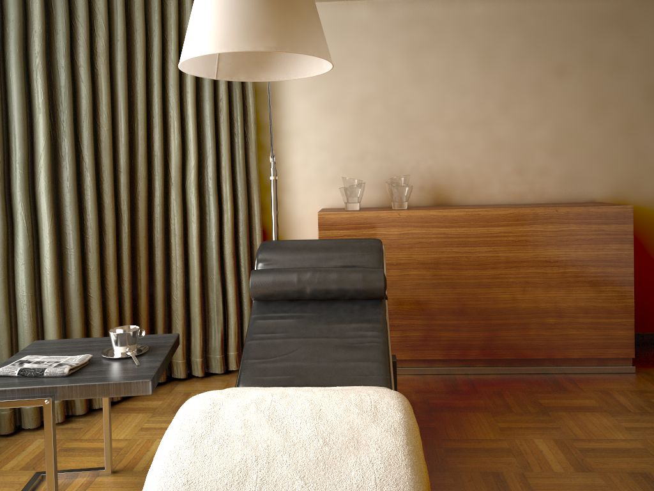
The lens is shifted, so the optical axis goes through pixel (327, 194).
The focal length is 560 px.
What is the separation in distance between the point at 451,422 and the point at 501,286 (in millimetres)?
845

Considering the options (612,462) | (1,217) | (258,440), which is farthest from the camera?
(1,217)

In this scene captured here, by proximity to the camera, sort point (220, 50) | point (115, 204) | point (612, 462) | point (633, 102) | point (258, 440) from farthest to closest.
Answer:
point (633, 102)
point (115, 204)
point (612, 462)
point (220, 50)
point (258, 440)

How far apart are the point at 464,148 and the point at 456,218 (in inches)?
23.8

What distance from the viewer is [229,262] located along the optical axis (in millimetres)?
3165

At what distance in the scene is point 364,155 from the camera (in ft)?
11.4

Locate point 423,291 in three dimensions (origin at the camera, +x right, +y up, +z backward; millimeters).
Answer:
(520, -522, -3053)

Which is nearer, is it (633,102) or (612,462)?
(612,462)

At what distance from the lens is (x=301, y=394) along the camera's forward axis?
1504mm

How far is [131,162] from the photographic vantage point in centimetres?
289

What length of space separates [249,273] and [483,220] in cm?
134

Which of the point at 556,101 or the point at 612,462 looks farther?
the point at 556,101

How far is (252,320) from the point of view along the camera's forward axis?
2.32 metres

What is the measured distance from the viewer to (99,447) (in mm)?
2319

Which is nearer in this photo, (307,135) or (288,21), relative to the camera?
(288,21)

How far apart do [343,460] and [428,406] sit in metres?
1.53

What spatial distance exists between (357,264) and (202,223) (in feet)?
3.56

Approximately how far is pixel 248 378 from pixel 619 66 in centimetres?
283

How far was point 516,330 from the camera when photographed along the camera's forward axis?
3.03 metres

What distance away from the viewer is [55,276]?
2.53 meters

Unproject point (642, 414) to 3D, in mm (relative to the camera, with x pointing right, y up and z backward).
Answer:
(1400, -974, -2501)

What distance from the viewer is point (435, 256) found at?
3.04m

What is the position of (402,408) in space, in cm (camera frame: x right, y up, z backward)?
(19, -53, -140)
